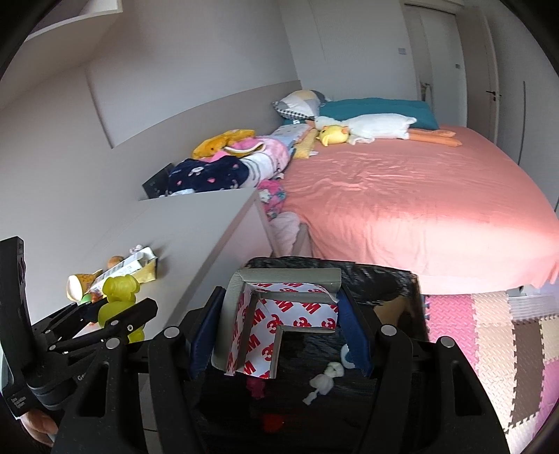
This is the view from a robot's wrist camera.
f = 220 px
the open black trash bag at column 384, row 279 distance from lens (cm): 32
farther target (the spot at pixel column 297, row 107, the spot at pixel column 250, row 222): spot at pixel column 297, row 107
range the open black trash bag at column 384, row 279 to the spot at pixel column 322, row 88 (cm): 277
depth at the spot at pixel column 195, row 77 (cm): 79
